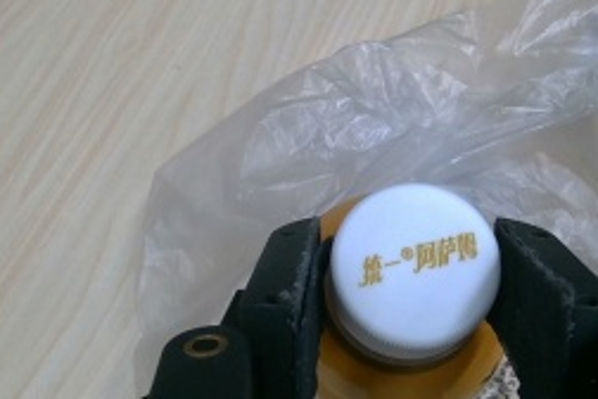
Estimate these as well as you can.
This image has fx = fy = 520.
the bottle cap at (414, 269) width, estimated: 1.2 inches.
est. distance the bottle cap at (414, 269) to the plastic bag at (475, 105): 6.6 inches.
the plastic bag at (475, 105) vs the bottle cap at (414, 269) nearer: The bottle cap.
